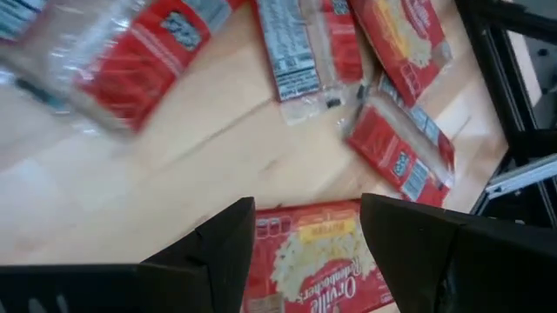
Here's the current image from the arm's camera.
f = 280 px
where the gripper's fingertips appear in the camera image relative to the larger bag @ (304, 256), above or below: Above.
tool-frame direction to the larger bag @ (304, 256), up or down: Down.
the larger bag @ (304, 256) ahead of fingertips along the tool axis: 0.10 m.
